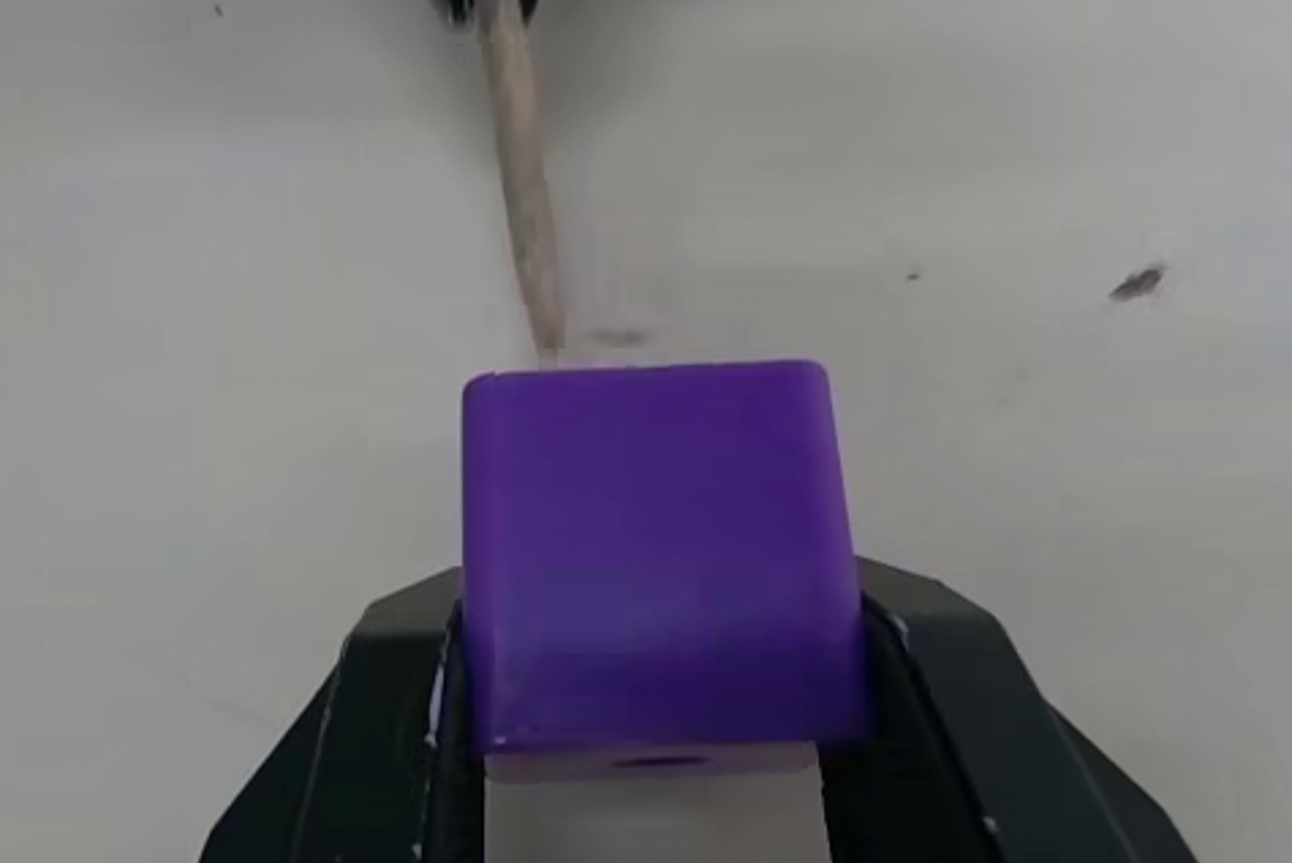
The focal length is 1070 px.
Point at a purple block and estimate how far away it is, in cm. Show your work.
Location: (662, 578)
Edge pixels: (649, 371), (671, 766)
Span in the image = √((671 − 649)² + (766 − 371)²) = 396 px
Physical span ≈ 2.9 cm
Distance = focal length × physical span ÷ span in the image = 1070 × 2.9 ÷ 396 = 7.8 cm
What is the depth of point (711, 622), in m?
0.075
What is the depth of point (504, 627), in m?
0.076
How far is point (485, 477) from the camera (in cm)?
8.0
